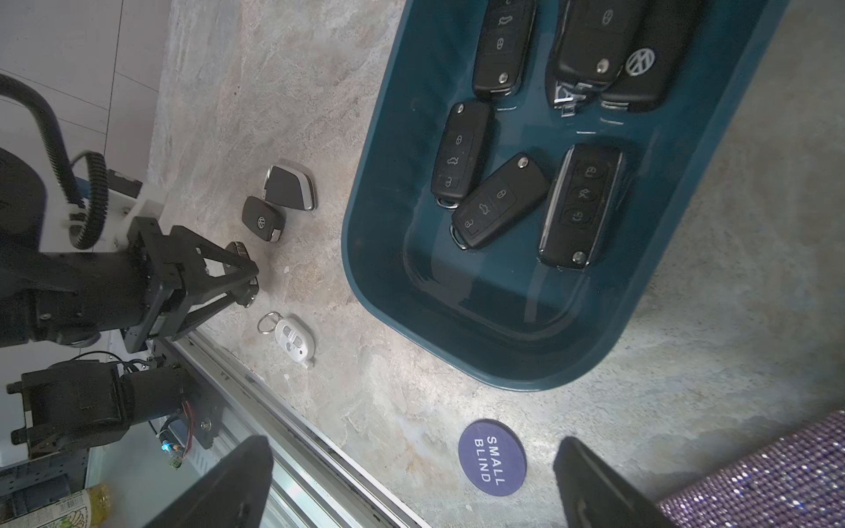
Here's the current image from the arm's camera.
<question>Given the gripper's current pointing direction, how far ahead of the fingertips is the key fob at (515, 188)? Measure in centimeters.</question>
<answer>roughly 13.5 cm</answer>
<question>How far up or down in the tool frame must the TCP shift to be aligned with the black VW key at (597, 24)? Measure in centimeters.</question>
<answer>12.8 cm up</answer>
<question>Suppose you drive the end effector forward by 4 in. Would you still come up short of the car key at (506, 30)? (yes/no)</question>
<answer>yes</answer>
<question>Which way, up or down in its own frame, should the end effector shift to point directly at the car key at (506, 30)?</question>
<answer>up</answer>
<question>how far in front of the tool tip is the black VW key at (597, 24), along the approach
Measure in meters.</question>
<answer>roughly 0.130 m</answer>
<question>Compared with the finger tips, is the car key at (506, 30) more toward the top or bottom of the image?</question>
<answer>top</answer>
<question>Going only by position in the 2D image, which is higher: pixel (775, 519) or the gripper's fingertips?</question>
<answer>the gripper's fingertips</answer>
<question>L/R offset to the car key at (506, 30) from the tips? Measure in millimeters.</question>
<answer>61 mm right</answer>
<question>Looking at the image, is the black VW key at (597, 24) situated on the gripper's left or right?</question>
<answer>right</answer>
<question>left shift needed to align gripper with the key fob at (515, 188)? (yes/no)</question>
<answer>no</answer>
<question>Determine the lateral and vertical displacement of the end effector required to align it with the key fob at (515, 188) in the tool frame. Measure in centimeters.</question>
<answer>6.6 cm right, then 4.9 cm up</answer>
